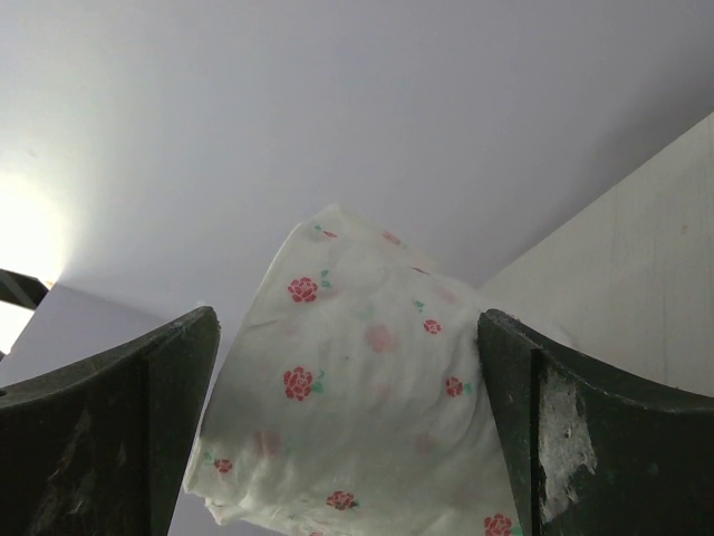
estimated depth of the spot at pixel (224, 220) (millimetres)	422
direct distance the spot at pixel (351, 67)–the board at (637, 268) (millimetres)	177
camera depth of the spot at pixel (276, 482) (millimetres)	113
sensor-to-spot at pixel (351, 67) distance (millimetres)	245
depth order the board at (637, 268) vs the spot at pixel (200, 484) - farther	board at (637, 268)
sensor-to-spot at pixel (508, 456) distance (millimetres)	122
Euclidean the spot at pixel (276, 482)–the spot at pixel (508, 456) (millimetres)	64
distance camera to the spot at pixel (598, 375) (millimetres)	89
